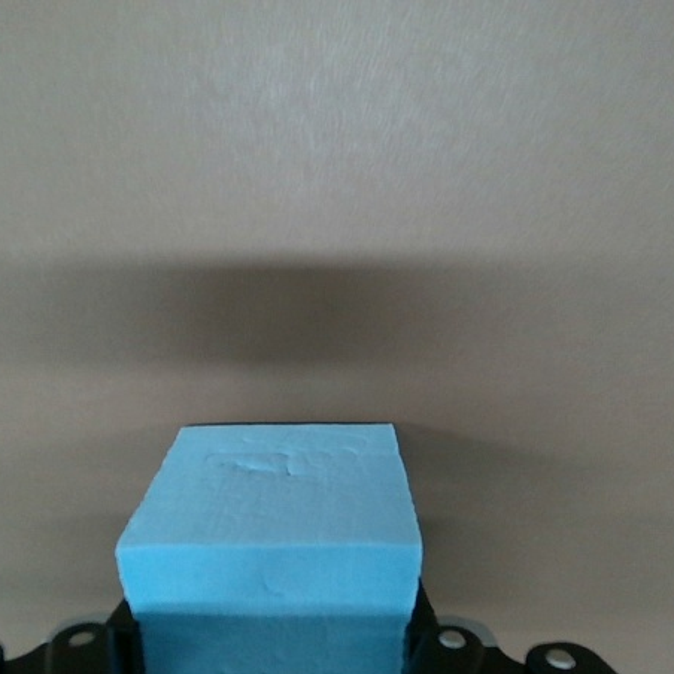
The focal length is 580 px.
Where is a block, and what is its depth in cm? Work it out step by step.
Pixel: (270, 547)
Endpoints: (120, 570), (419, 570)
Size in pixels = 419 − 120 = 299 px
Physical size ≈ 6.0 cm
Depth = focal length × physical size / size in pixels = 580 × 6.0 / 299 = 11.6 cm
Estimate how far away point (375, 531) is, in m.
0.117
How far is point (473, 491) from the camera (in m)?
0.167
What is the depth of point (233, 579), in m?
0.117
